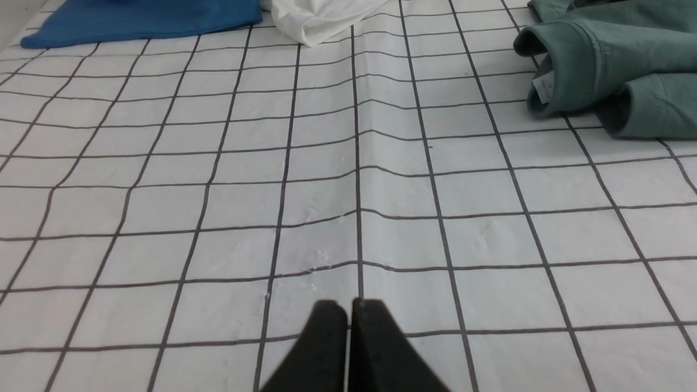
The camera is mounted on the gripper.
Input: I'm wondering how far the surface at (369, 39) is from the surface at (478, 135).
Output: 16.1 cm
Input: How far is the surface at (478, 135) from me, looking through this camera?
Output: Estimated at 39.3 cm.
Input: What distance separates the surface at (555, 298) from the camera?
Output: Approximately 28.2 cm.
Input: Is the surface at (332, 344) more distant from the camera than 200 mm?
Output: no
